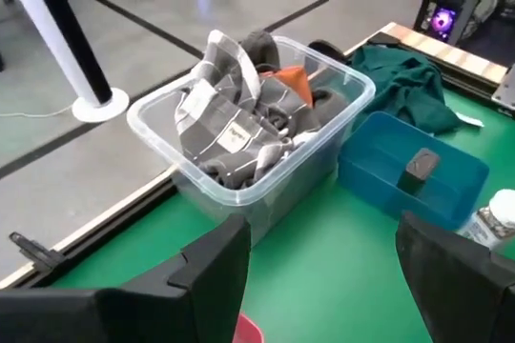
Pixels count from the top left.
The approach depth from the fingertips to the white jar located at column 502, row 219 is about 202 mm.
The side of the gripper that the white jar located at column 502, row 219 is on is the right.
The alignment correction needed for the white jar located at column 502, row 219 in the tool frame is 217 mm right and 105 mm down.
